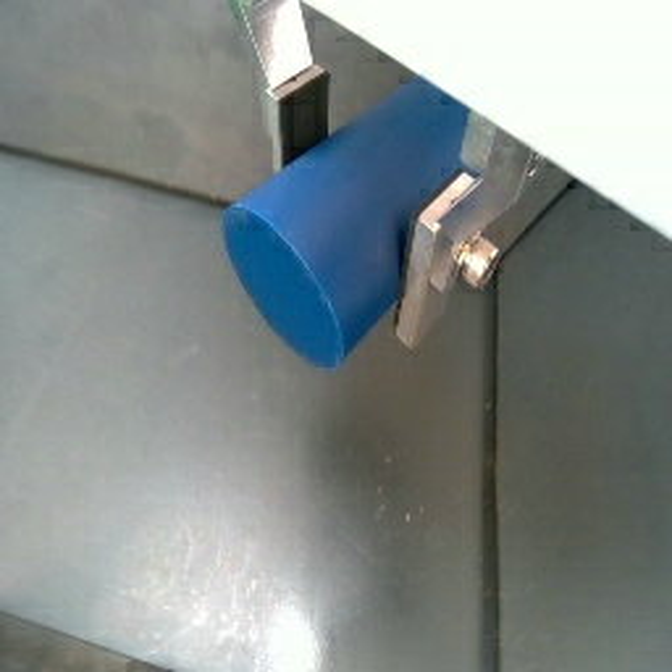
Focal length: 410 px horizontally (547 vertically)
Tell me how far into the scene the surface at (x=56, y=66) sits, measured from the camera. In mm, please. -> 293 millimetres
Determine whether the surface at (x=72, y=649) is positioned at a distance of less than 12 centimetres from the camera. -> No
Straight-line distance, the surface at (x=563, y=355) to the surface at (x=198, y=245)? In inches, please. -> 8.8 inches
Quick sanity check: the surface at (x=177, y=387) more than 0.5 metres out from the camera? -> No
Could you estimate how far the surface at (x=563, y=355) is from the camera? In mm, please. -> 205 millimetres
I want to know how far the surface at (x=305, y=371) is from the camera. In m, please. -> 0.237 metres
